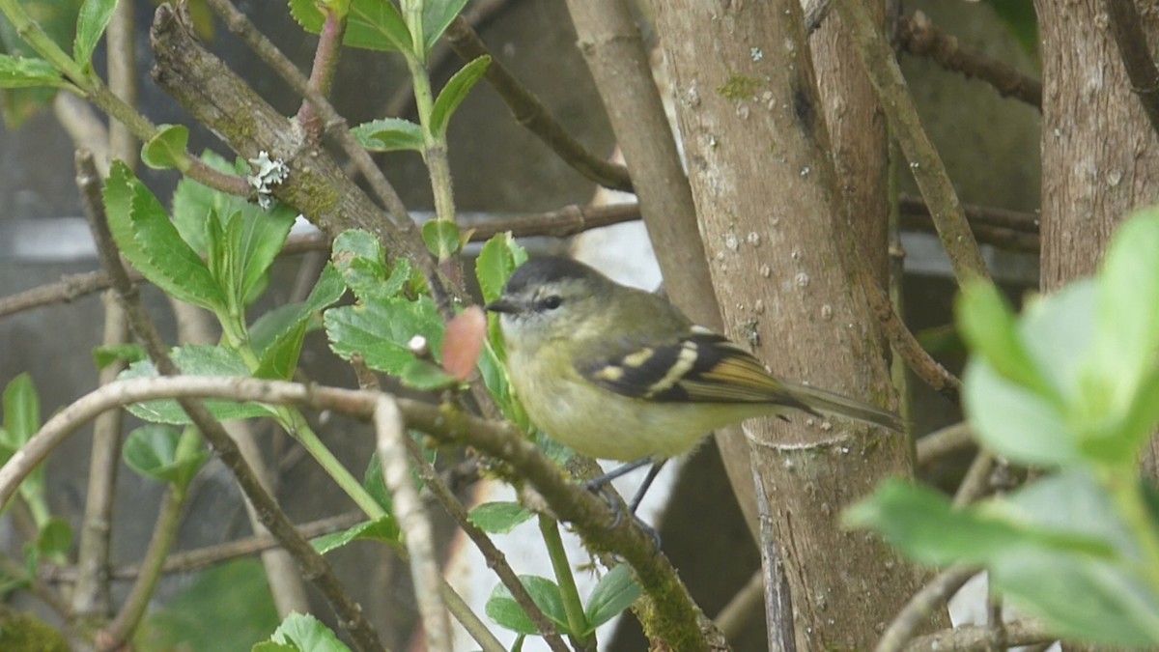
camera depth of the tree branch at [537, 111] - 54.7 cm
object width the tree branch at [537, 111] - 0.9 cm
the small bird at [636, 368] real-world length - 11.6 cm
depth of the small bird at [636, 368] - 49.7 cm
